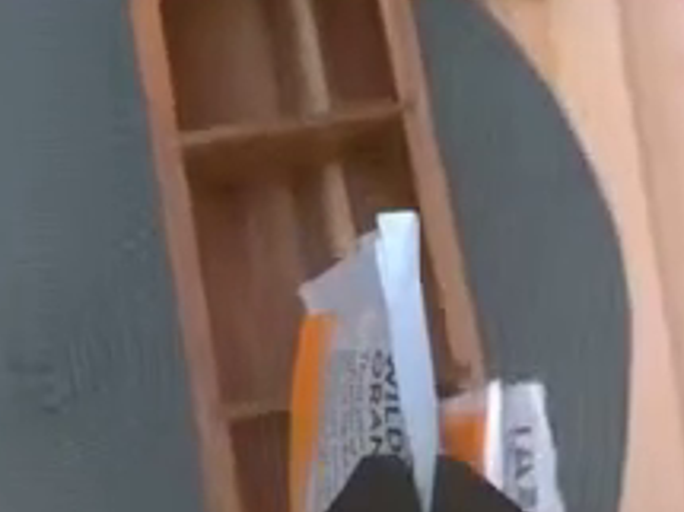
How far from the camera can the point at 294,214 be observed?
1.070 ft

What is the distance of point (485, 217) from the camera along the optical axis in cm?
34.0

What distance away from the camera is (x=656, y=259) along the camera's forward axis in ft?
1.126

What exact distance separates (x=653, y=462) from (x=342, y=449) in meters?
0.231

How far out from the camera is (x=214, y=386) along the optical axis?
0.274 m

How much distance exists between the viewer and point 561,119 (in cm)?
35.1

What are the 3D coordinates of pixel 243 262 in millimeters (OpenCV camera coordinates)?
(-31, 2, 322)

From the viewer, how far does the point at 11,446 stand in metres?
0.311

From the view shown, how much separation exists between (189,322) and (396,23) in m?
0.105

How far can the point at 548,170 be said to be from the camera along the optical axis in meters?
0.346

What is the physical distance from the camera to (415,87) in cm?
29.7

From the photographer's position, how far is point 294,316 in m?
0.319

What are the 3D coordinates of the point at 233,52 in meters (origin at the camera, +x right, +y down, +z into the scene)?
(-0.035, -0.065, 0.339)

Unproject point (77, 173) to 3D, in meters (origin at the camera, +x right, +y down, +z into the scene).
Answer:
(-0.085, -0.026, 0.333)
